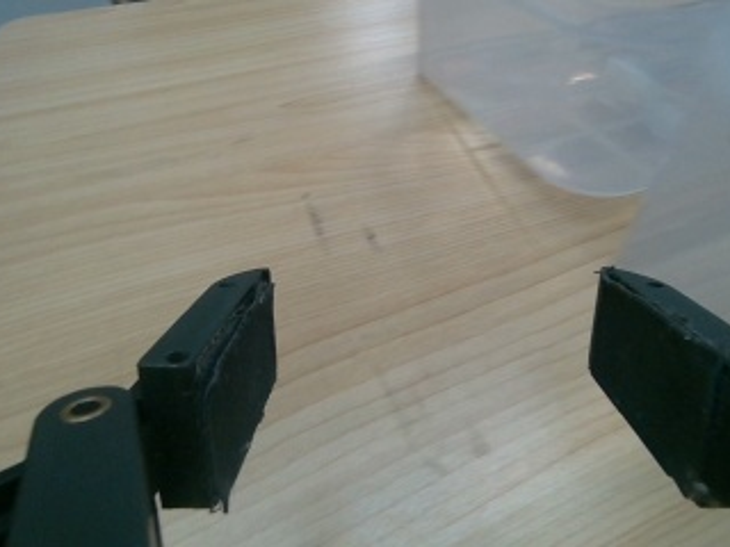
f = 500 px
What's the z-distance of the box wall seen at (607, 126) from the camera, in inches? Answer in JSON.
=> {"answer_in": 10.8}
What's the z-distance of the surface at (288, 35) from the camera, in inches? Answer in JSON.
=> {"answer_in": 13.8}
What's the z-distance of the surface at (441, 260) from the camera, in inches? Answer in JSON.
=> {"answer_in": 8.4}
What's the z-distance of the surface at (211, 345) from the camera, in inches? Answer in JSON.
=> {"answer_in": 2.9}
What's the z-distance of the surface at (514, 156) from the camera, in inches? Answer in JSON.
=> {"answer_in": 10.3}
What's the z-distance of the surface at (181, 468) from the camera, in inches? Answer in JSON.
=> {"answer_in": 2.8}
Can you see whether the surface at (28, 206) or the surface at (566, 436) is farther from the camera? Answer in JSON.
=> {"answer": "surface at (28, 206)"}
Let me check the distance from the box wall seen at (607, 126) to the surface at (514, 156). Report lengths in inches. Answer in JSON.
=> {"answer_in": 2.5}
